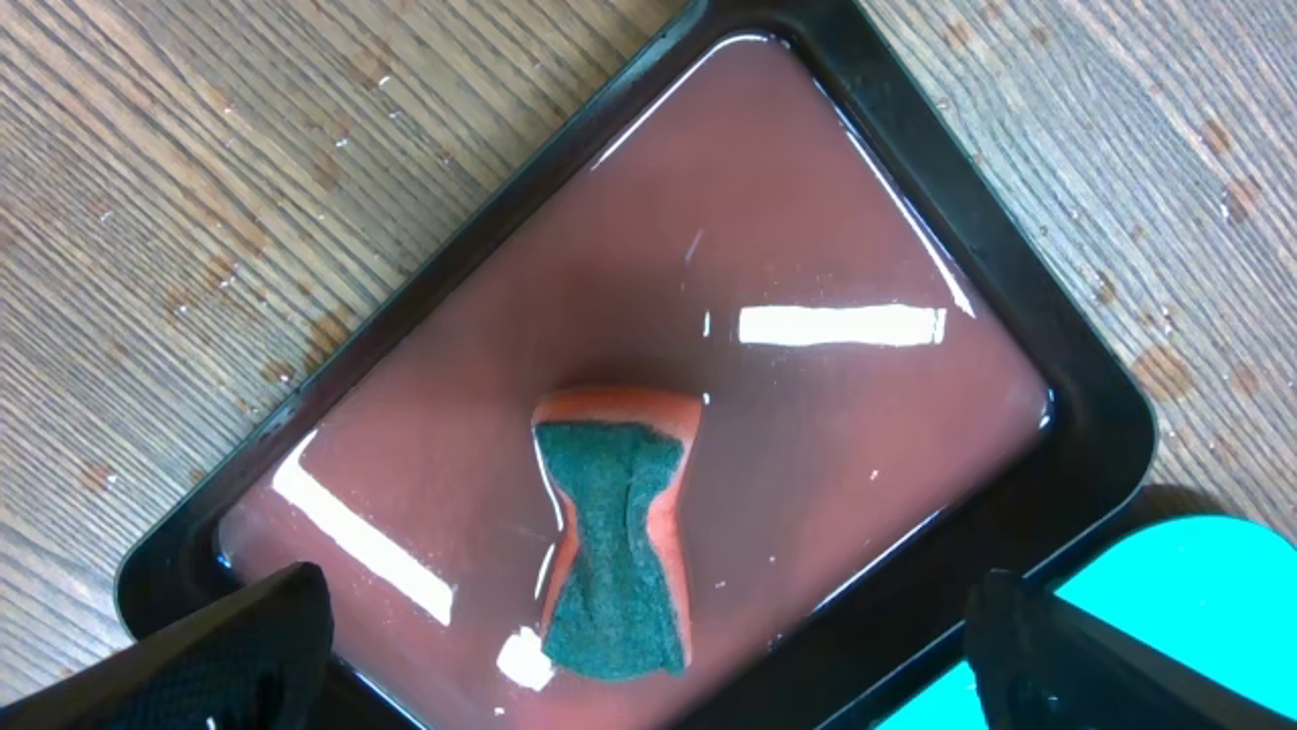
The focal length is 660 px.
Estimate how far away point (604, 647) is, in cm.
21.4
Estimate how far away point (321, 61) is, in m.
0.197
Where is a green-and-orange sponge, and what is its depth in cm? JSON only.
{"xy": [617, 538], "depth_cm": 20.3}
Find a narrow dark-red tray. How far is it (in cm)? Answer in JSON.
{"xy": [606, 347], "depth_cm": 21.7}
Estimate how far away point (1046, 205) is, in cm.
21.3
